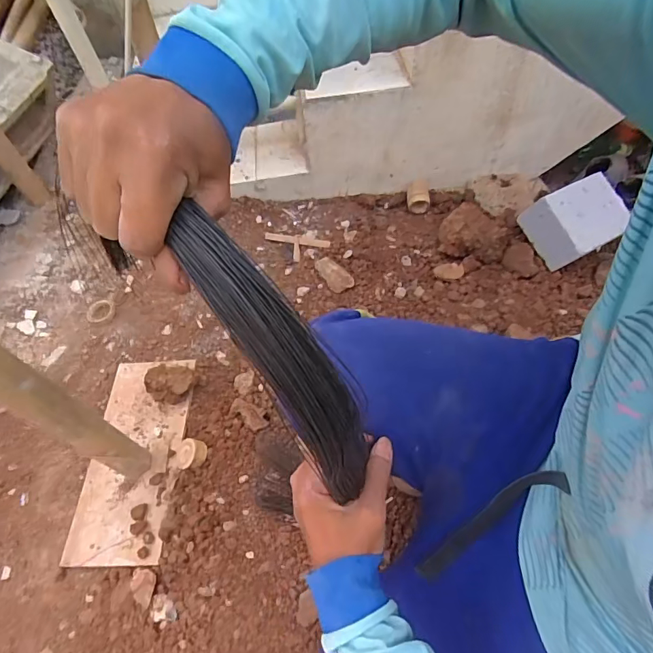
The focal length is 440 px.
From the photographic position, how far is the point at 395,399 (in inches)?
17.04

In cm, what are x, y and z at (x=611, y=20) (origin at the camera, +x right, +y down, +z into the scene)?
(15.5, -16.7, 23.9)

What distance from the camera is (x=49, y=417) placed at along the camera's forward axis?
1.947 feet

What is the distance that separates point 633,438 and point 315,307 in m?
0.789

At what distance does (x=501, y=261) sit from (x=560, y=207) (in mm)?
163

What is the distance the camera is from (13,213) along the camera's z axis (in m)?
1.259

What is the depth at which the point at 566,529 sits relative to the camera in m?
0.427

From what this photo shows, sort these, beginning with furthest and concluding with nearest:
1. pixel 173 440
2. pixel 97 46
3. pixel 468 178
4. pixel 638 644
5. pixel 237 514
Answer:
pixel 97 46 → pixel 468 178 → pixel 173 440 → pixel 237 514 → pixel 638 644

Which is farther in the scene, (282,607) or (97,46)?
(97,46)

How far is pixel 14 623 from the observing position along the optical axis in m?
0.716

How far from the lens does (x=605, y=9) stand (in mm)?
239

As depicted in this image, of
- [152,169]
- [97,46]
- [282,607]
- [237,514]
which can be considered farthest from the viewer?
[97,46]

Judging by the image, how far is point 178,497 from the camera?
78.7cm

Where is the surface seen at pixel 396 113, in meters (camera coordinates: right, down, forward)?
(0.162, -0.488, 1.008)

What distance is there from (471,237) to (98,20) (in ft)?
4.716

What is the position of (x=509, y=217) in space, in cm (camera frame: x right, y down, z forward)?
(47.1, -28.2, 113.2)

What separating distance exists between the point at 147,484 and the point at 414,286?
694 millimetres

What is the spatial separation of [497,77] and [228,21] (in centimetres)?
89.6

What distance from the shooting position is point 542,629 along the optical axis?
424mm

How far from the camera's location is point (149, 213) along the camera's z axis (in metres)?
0.214

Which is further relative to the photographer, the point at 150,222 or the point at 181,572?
the point at 181,572

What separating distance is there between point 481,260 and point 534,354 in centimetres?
59.3
